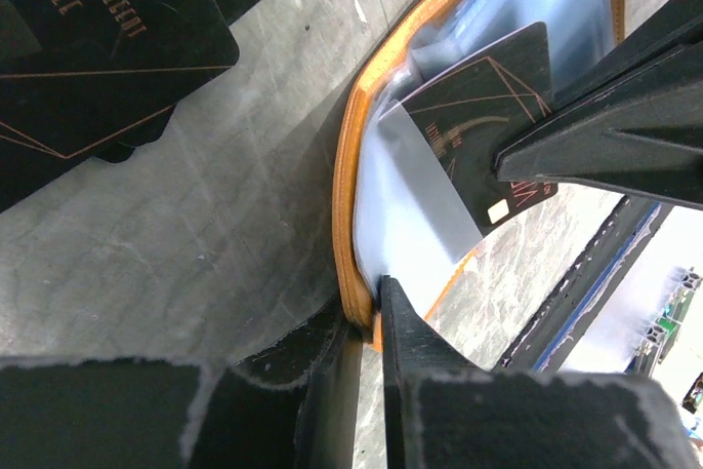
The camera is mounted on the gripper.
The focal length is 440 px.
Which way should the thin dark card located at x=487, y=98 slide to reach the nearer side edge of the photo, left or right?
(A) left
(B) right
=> (B)
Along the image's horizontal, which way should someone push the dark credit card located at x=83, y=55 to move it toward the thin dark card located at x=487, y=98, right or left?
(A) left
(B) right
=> (B)
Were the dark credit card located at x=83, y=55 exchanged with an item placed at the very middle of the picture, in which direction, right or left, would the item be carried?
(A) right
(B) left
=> (B)
